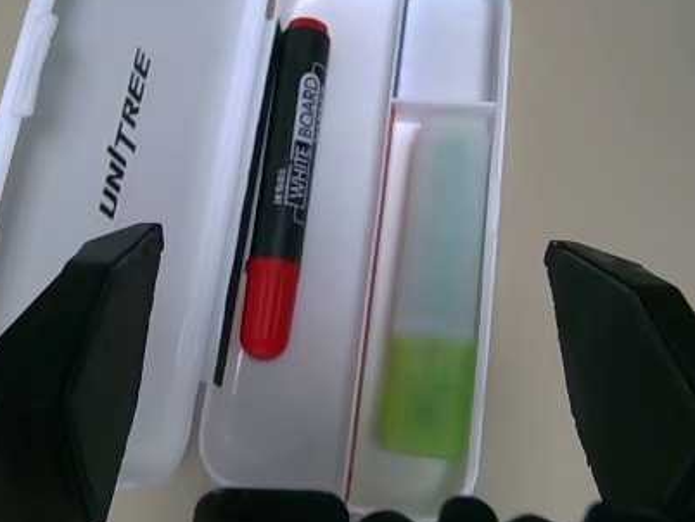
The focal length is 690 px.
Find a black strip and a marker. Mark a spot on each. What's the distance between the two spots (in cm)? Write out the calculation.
Black strip: pixel (270, 76), depth ≈ 25.3 cm
Marker: pixel (305, 42), depth ≈ 24.9 cm
Offset in the image plane ≈ 1.7 cm
Depth offset = 25.3 - 24.9 = 0.4 cm
Total distance = √(offset in the image plane² + depth offset²) = √(1.7² + 0.4²) = 1.7 cm
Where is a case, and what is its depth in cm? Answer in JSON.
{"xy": [128, 114], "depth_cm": 20.5}
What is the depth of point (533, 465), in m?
0.202
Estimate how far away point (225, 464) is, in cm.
21.8
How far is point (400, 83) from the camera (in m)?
0.248
